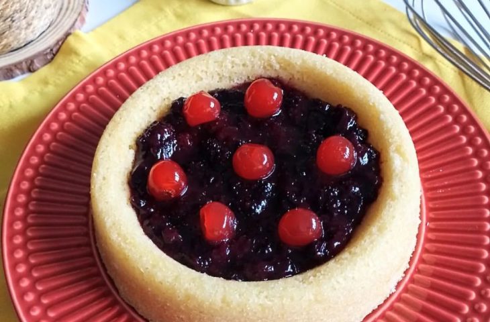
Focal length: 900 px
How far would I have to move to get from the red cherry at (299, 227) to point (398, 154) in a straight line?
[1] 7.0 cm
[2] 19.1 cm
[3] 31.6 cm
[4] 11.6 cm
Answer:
1
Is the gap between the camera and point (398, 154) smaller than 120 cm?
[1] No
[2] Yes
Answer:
2
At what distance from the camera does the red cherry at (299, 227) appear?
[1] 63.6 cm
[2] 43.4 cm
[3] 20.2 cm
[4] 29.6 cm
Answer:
2
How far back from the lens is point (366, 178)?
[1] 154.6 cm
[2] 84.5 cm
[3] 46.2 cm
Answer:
3
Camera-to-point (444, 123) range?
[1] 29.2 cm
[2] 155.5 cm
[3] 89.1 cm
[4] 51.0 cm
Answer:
4
